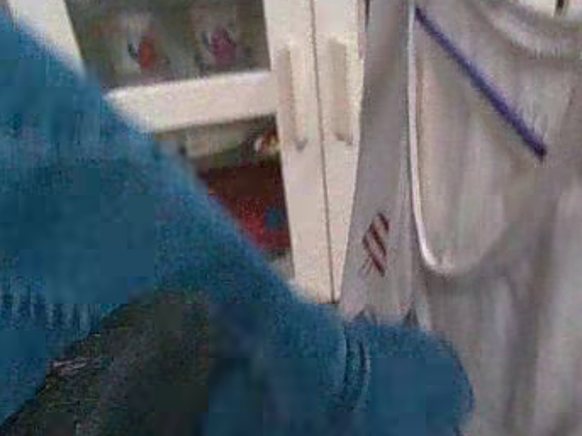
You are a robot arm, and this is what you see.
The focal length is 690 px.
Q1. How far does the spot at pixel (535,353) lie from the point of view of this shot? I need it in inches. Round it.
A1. 11 inches

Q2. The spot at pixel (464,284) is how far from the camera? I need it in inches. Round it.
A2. 12 inches

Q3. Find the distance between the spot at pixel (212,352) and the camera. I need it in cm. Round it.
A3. 10 centimeters

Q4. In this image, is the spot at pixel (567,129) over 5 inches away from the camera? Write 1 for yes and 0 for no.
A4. 1

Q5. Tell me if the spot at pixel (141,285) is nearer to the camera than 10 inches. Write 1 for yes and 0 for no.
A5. 1

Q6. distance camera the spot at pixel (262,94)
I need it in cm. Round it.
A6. 95 centimeters

